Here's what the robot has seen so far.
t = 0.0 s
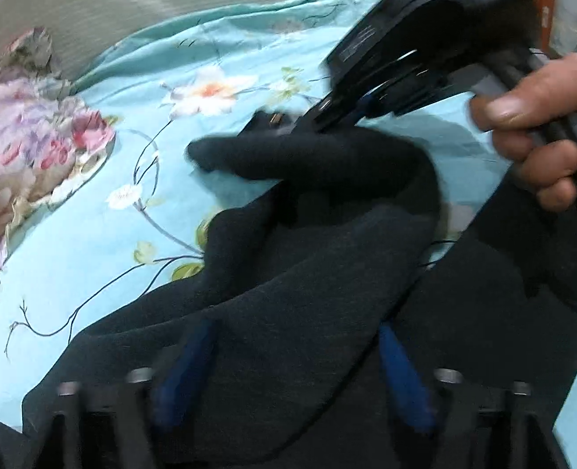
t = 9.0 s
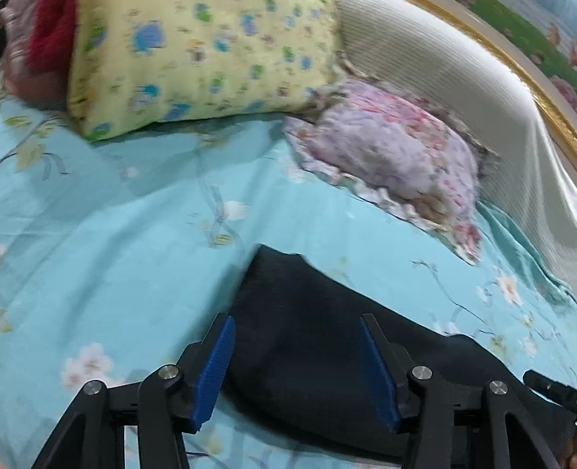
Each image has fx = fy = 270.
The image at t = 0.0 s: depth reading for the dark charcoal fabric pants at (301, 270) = 4.2in
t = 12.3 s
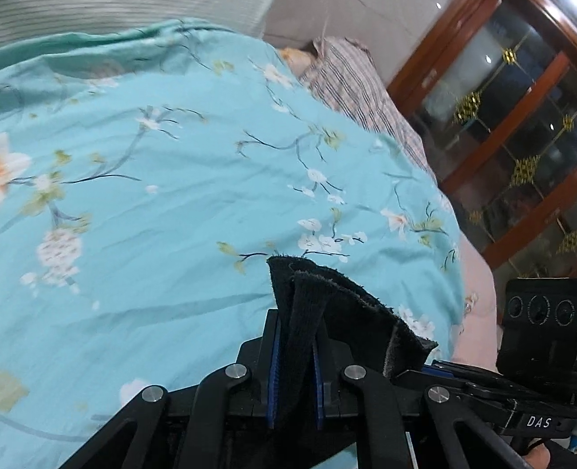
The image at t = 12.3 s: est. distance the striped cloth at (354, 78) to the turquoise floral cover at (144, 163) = 49.5in
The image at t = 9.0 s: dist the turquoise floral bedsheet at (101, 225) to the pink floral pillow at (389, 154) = 17.0in
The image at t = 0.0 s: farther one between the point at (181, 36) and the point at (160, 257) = the point at (181, 36)
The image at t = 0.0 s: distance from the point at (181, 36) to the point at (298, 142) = 13.0in
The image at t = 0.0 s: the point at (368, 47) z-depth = 4.0in
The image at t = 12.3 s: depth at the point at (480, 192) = 64.6in
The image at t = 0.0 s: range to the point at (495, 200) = 5.5in
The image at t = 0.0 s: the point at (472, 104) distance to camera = 4.4in
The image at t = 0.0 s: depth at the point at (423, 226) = 5.2in
